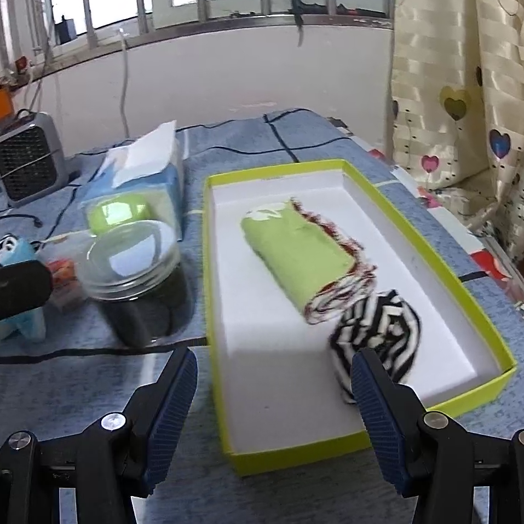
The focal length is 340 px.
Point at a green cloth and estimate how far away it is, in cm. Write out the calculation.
Position in the image: (301, 257)
Edges: (269, 269), (317, 225)
Apparent span = √((317 - 269)² + (269 - 225)²) = 65 px
Actual span ≈ 4.4 cm
Distance from the camera = focal length · actual span / apparent span = 340 · 4.4 / 65 = 23.0 cm
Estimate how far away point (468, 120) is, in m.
0.555
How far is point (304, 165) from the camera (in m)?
0.343
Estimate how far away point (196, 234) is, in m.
0.308
